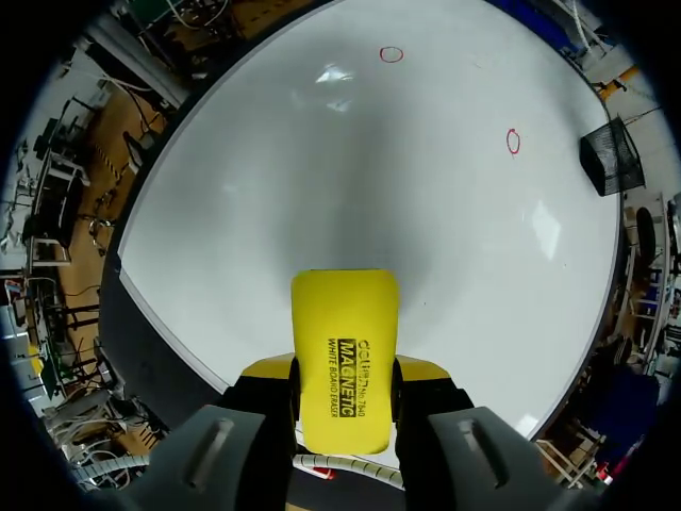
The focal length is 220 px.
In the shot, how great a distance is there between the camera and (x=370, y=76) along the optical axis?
0.160 metres

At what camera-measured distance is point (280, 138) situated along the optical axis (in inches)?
6.37

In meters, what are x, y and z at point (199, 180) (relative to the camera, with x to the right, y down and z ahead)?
(-0.134, -0.073, 0.164)

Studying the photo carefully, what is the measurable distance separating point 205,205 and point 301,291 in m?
0.138

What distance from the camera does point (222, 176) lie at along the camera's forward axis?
16.3cm

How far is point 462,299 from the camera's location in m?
0.157

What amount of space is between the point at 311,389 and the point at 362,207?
0.403 feet

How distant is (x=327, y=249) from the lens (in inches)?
6.29

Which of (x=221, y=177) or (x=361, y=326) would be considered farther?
(x=221, y=177)

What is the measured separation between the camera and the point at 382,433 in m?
0.088

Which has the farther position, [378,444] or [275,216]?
[275,216]

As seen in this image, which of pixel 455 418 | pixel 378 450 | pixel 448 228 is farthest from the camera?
pixel 448 228

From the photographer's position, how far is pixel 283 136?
6.37 inches

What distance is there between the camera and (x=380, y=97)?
0.160m

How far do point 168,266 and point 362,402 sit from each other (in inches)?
7.90

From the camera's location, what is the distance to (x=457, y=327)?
0.513 feet

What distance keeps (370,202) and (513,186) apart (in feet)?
0.452

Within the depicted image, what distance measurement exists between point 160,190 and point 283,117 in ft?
0.490

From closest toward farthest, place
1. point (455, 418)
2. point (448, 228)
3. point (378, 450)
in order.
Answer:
point (455, 418) < point (378, 450) < point (448, 228)

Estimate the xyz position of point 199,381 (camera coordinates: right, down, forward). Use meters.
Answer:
(-0.147, 0.121, 0.165)

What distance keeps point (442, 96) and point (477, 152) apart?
0.219 feet

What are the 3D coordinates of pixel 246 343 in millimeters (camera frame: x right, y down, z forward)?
(-81, 67, 161)

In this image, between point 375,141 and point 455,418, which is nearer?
point 455,418
